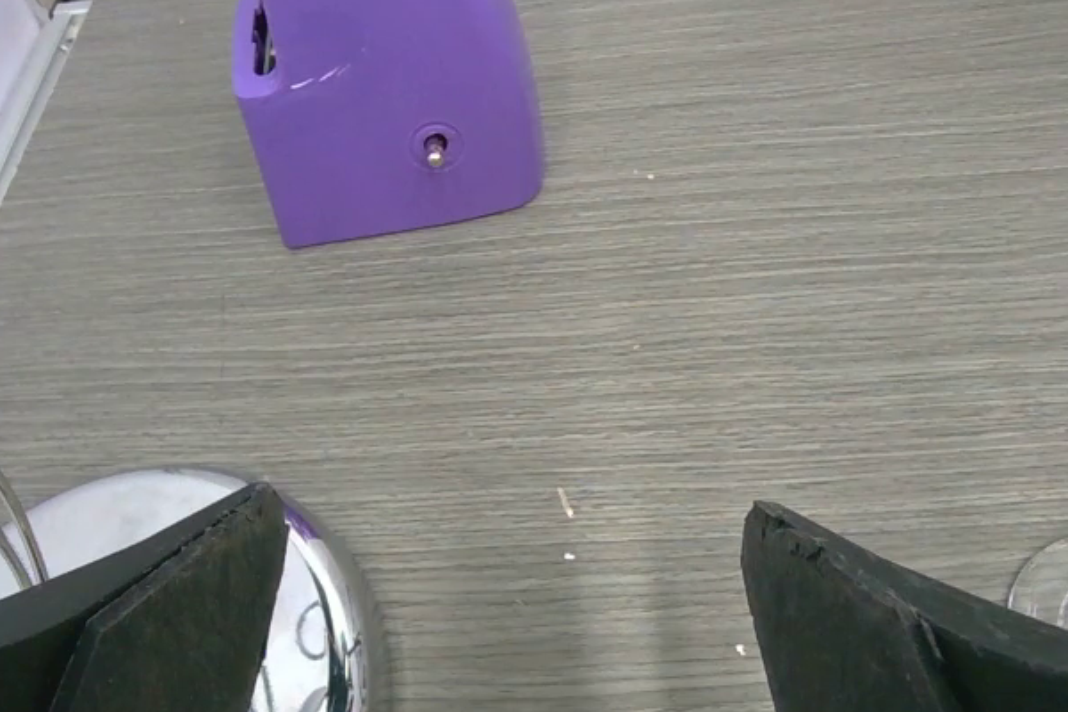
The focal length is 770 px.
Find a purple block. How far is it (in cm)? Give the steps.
Location: (381, 79)
Edge pixels: (246, 124), (533, 79)
Apparent size = √((533 - 246)² + (124 - 79)²) = 291 px
Actual size ≈ 10.2 cm
Distance from the camera = focal length × actual size / apparent size = 770 × 10.2 / 291 = 27.0 cm
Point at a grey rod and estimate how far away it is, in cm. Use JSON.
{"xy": [9, 497], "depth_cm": 25.3}
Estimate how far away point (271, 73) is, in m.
0.256
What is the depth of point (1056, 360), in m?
0.251
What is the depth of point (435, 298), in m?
0.288
